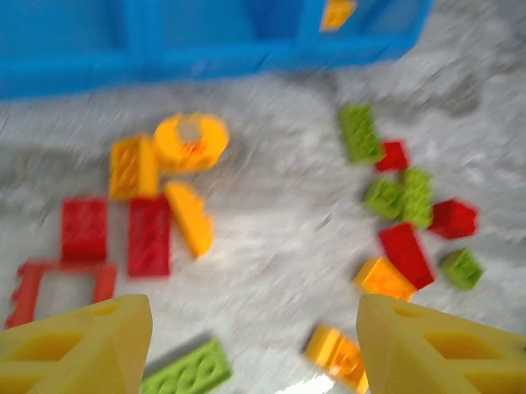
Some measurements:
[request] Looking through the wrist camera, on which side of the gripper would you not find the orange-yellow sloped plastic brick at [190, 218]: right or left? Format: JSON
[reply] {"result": "right"}
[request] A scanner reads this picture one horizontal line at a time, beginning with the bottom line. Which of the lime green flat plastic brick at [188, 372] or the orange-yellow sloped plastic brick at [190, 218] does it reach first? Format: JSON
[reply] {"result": "the lime green flat plastic brick"}
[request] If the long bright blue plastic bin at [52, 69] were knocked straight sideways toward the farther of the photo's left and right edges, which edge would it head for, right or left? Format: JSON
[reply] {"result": "right"}
